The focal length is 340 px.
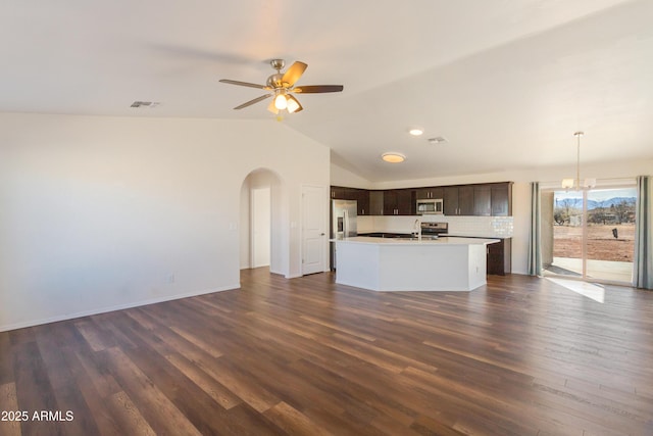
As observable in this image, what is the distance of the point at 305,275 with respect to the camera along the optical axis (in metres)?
7.23

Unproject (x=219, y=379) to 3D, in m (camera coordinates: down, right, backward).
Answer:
(1.32, -0.87, -2.75)

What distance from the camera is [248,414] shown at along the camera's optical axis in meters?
2.29

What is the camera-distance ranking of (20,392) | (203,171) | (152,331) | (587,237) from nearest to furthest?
(20,392)
(152,331)
(203,171)
(587,237)

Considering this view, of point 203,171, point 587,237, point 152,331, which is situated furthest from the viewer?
point 587,237

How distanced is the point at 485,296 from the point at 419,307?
1387 mm

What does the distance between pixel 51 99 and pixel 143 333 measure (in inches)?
108

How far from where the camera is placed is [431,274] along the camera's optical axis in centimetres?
579

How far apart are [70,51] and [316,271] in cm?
579

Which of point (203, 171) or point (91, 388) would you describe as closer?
point (91, 388)

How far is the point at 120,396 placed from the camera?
8.23 ft

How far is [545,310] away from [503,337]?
1465mm

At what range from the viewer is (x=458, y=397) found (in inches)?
97.0

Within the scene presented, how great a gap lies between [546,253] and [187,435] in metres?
7.69

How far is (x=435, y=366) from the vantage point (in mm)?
2965

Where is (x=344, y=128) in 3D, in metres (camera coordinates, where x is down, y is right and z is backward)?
(-1.70, 0.34, -6.34)

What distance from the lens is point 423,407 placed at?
2348mm

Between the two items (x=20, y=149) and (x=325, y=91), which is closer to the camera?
(x=325, y=91)

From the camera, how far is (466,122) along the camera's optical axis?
5312 mm

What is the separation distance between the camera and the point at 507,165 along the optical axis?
7176 millimetres

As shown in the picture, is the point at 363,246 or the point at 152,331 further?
the point at 363,246

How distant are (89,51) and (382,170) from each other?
264 inches

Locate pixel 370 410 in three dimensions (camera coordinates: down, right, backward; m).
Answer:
(1.33, 0.31, -2.31)
